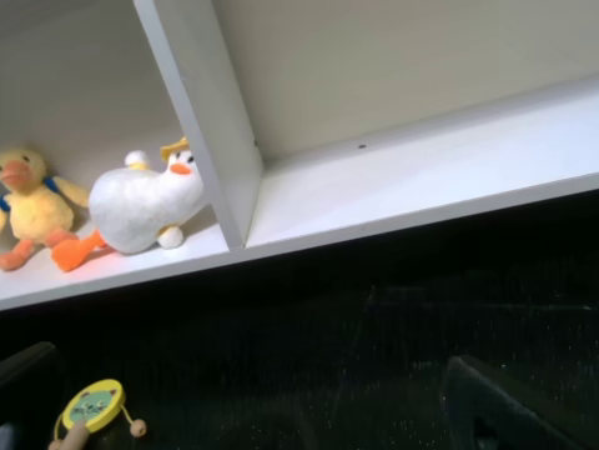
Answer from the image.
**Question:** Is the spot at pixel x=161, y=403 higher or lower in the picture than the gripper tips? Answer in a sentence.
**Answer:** In the picture, the spot at pixel x=161, y=403 appears lower than the gripper tips.

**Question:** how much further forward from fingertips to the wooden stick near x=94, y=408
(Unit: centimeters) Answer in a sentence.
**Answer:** In the gripper's forward direction, the gap from the tips to the wooden stick near x=94, y=408 measures 11.3 cm.

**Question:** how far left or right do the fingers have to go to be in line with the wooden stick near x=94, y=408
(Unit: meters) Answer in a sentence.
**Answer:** For the fingers to line up with the wooden stick near x=94, y=408, the hand should shift 0.140 m to the left.

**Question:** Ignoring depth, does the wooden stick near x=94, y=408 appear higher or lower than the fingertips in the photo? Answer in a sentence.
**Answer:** The wooden stick near x=94, y=408 is lower in the photo.

